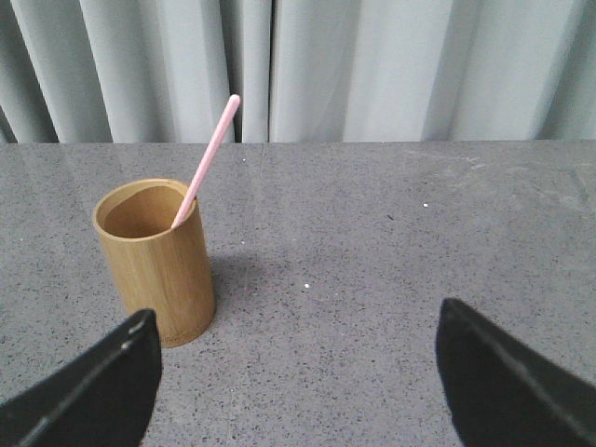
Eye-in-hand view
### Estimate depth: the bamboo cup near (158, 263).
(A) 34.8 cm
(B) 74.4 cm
(A)

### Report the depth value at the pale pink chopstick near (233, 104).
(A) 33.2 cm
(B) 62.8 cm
(A)

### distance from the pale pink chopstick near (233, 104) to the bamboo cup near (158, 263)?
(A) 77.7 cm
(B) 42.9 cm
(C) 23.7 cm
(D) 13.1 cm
(D)

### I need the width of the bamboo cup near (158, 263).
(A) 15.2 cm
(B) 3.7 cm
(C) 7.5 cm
(C)

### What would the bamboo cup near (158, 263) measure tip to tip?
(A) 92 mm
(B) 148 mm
(B)

